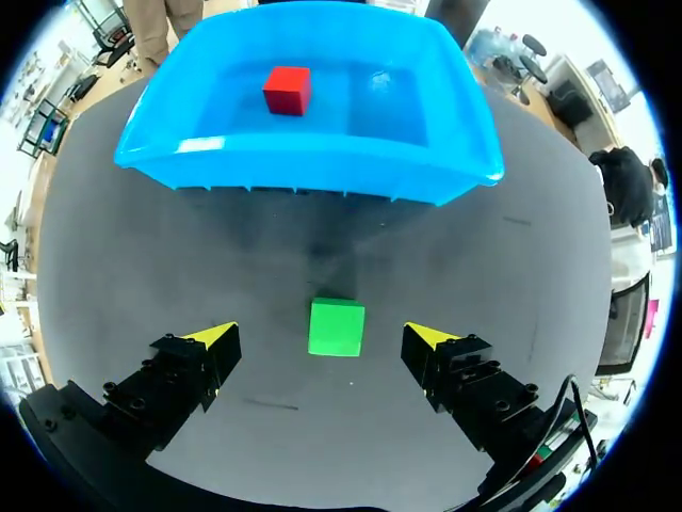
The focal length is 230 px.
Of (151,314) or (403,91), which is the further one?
(403,91)

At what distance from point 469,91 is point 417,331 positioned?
0.14 m

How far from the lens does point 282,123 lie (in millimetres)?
158

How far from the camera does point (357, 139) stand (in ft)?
0.28

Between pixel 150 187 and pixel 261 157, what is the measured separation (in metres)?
0.14

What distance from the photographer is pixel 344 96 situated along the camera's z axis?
16.2 cm

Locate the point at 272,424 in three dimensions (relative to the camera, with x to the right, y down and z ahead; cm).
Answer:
(-4.5, 13.9, 13.5)

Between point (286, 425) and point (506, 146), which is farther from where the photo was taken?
point (506, 146)

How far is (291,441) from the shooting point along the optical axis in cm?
13.3

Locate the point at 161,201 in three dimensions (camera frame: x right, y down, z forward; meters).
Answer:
(-0.145, -0.041, 0.153)

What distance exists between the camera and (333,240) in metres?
0.15

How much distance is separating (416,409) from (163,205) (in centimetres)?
26.9

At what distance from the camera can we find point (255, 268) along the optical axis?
14.9 cm

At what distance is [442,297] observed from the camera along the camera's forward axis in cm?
14.9

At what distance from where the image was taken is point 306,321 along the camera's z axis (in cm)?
14.6

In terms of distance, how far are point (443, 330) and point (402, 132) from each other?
0.519ft

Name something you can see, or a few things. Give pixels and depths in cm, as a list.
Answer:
- blue plastic box (308, 171): 11.9 cm
- red cube (287, 89): 12.9 cm
- green cube (336, 325): 11.8 cm

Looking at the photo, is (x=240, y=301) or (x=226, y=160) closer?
(x=226, y=160)
